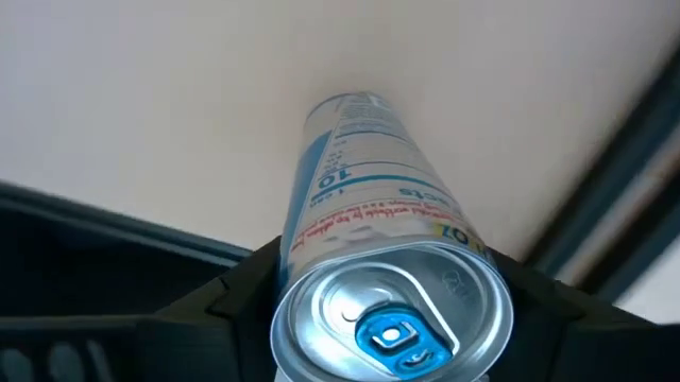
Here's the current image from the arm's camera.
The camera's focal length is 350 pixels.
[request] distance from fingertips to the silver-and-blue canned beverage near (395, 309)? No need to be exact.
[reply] 4 centimetres
